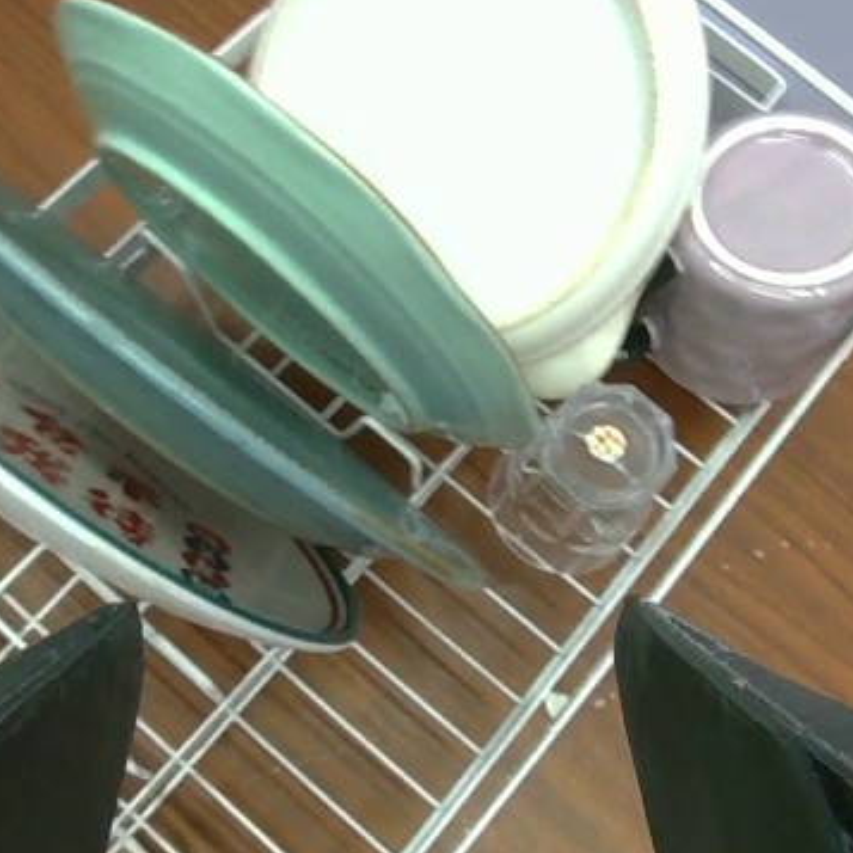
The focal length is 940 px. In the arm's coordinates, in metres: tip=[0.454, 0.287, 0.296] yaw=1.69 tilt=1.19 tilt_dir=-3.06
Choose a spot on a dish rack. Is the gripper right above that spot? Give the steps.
Dish rack: at (309, 792)
Where the gripper would land: (331, 742)
Gap right in the image ≈ -0.009 m
Gap up in the image ≈ -0.021 m
Image right, in the arm's axes = (cos(yaw), sin(yaw)) = (cos(1.69), sin(1.69)) = (-0.119, 0.993)
Image up, in the arm's axes = (-sin(yaw), cos(yaw)) = (-0.993, -0.119)
Move = gap right * image right + gap up * image up = -0.009 * (-0.119, 0.993) + (-0.021) * (-0.993, -0.119) = (0.022, -0.006) m
Target = tip + move = (0.454, 0.287) + (0.022, -0.006) = (0.476, 0.281) m
Distance to move = sqrt(0.022^2 + (-0.006)^2) = 0.023 m
Lined up (within 0.02 m)? 0.023 >= 0.02, so no
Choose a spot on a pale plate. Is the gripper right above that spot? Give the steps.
Pale plate: at (240, 192)
Where the gripper would land: (331, 742)
Gap right in the image ≈ -0.030 m
Gap up in the image ≈ 0.115 m
Image right, in the arm's axes = (cos(yaw), sin(yaw)) = (cos(1.69), sin(1.69)) = (-0.119, 0.993)
Image up, in the arm's axes = (-sin(yaw), cos(yaw)) = (-0.993, -0.119)
Move = gap right * image right + gap up * image up = -0.030 * (-0.119, 0.993) + 0.115 * (-0.993, -0.119) = (-0.111, -0.043) m
Target = tip + move = (0.454, 0.287) + (-0.111, -0.043) = (0.343, 0.244) m
Distance to move = sqrt((-0.111)^2 + (-0.043)^2) = 0.119 m
Lined up (within 0.02 m)? 0.119 >= 0.02, so no
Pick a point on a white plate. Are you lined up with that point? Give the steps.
White plate: at (505, 75)
Where the gripper would land: (331, 742)
Gap right in the image ≈ 0.053 m
Gap up in the image ≈ 0.216 m
Image right, in the arm's axes = (cos(yaw), sin(yaw)) = (cos(1.69), sin(1.69)) = (-0.119, 0.993)
Image up, in the arm's axes = (-sin(yaw), cos(yaw)) = (-0.993, -0.119)
Move = gap right * image right + gap up * image up = 0.053 * (-0.119, 0.993) + 0.216 * (-0.993, -0.119) = (-0.221, 0.027) m
Target = tip + move = (0.454, 0.287) + (-0.221, 0.027) = (0.233, 0.314) m
Distance to move = sqrt((-0.221)^2 + 0.027^2) = 0.223 m
Lined up (within 0.02 m)? 0.223 >= 0.02, so no
